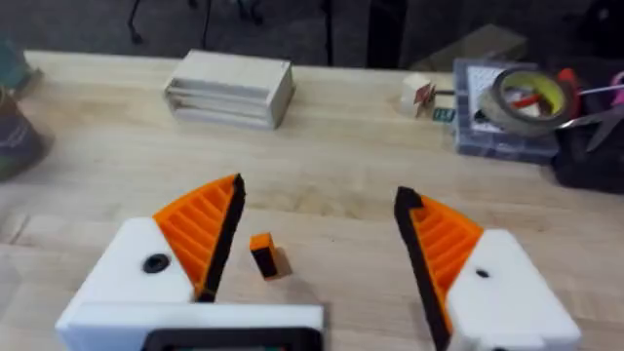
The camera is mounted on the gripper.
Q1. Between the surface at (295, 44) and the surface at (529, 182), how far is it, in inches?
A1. About 77in, straight-line.

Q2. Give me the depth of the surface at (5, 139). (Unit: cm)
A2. I'd estimate 49cm.

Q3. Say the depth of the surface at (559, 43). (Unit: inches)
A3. Estimated at 83in.

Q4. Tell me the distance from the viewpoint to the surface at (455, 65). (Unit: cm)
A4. Roughly 59cm from the viewpoint.

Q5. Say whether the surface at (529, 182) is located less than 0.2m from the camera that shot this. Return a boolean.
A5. false

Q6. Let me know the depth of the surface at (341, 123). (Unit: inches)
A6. It's roughly 22in from the lens.

